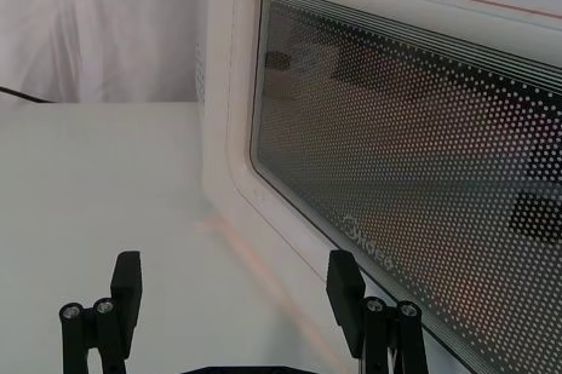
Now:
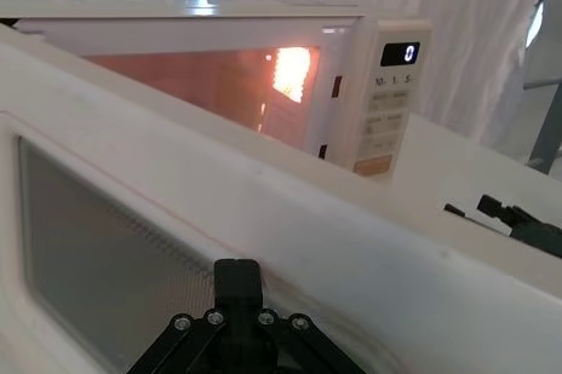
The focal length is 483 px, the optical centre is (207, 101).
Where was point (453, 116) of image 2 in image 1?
out of view
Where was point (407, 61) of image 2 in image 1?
out of view
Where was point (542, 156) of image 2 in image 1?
out of view
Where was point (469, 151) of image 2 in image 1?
out of view
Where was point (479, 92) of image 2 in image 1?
out of view
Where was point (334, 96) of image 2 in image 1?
out of view
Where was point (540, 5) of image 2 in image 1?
out of view
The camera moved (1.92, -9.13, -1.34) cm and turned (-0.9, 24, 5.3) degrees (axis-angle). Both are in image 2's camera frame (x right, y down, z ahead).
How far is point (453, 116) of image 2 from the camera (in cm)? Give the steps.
Match in image 1: out of view, so can't triangulate
Depth by eye ≈ 124.2 cm
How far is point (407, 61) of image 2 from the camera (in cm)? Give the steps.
Match in image 1: out of view, so can't triangulate
Depth by eye ≈ 48.7 cm
